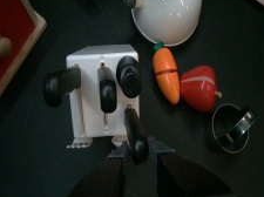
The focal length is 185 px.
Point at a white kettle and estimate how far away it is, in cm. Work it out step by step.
Location: (168, 4)
Edges: (130, 7), (201, 7)
Apparent size = 201 - 130 = 71 px
True size ≈ 11.4 cm
Depth = focal length · true size / apparent size = 185 · 11.4 / 71 = 29.7 cm
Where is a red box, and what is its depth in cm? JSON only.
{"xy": [11, 33], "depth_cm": 27.3}
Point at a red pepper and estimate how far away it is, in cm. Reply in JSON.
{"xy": [197, 86], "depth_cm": 27.3}
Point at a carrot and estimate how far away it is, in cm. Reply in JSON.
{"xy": [164, 72], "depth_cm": 28.7}
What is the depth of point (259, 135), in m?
0.297
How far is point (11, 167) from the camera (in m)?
0.286
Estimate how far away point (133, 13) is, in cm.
31.2
